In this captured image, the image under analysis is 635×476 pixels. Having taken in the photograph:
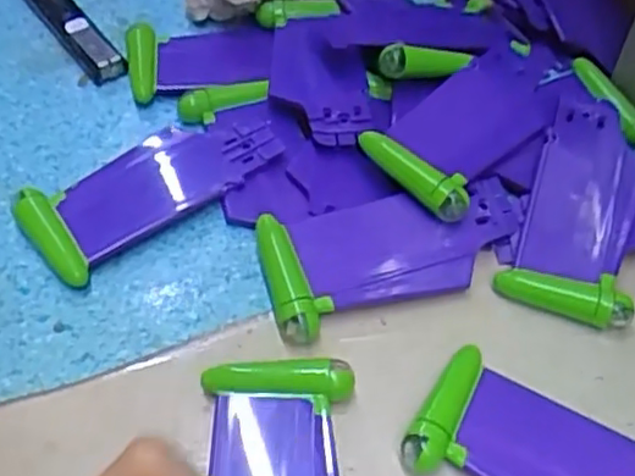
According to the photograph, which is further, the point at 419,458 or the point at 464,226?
the point at 464,226

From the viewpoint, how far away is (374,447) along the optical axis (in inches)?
8.97

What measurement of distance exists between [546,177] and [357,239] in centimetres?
7.5

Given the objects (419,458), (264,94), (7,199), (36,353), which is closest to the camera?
(419,458)

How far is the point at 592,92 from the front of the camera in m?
0.303

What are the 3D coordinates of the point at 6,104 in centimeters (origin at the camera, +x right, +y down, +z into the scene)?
(-12.2, -5.3, 31.0)

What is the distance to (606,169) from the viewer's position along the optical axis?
27.8cm

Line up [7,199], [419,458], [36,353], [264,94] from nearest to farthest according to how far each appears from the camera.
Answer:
[419,458], [36,353], [7,199], [264,94]

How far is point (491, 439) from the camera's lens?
0.729ft

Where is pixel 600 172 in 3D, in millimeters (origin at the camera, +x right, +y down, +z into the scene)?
(102, -24, 278)

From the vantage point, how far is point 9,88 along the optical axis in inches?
12.46

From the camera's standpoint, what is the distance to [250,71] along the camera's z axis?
1.052 feet

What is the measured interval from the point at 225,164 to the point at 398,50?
80 mm

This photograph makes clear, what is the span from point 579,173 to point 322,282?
0.337 feet

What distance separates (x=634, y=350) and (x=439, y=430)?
77 mm

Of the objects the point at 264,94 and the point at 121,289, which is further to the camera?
the point at 264,94

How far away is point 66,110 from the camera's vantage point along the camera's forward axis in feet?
1.008

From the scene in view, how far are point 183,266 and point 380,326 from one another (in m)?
0.069

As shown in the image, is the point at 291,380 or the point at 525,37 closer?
the point at 291,380

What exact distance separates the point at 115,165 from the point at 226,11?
92mm

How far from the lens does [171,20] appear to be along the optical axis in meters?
0.344

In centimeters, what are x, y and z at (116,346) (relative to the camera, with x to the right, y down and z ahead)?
(-6.2, 3.4, 24.5)

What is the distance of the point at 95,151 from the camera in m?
0.296
